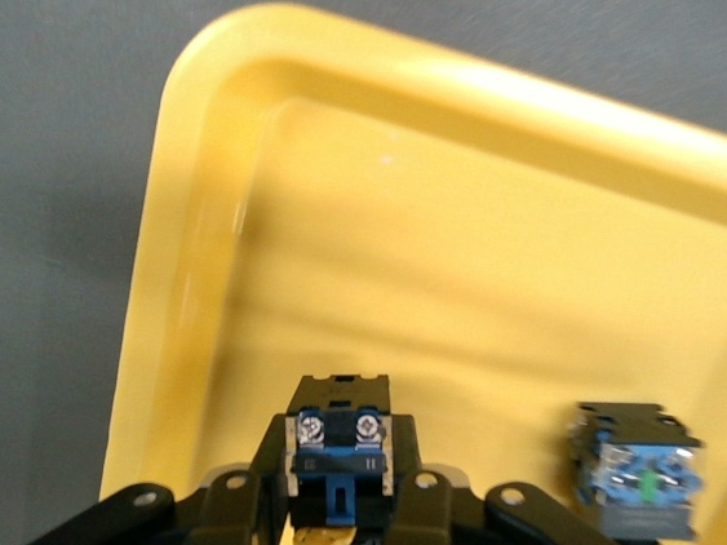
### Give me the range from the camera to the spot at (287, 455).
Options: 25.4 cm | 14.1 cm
14.1 cm

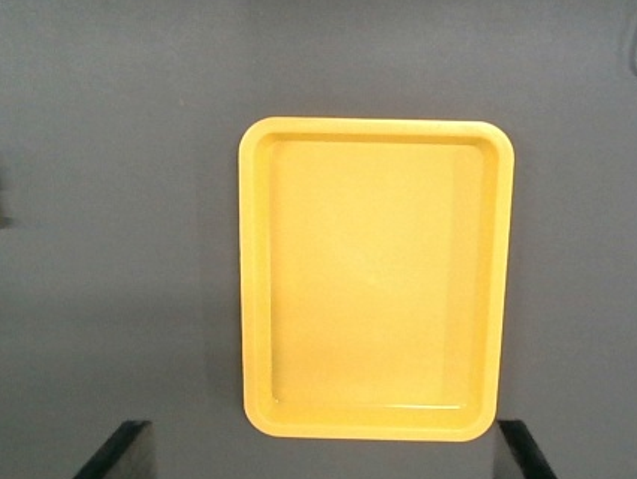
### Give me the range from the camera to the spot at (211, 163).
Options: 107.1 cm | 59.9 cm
59.9 cm

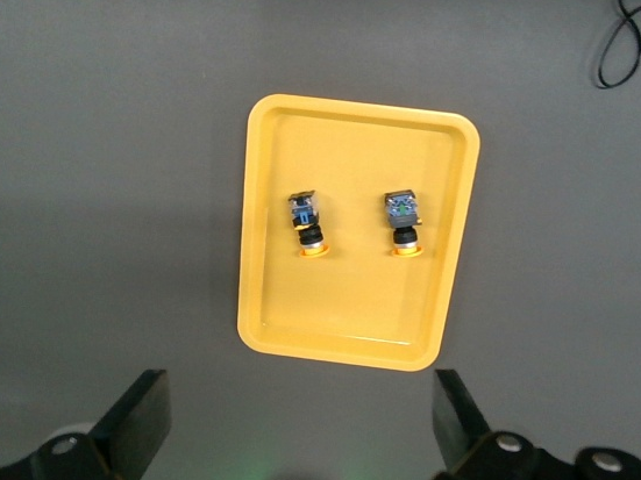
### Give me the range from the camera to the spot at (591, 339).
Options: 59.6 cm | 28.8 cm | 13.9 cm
59.6 cm

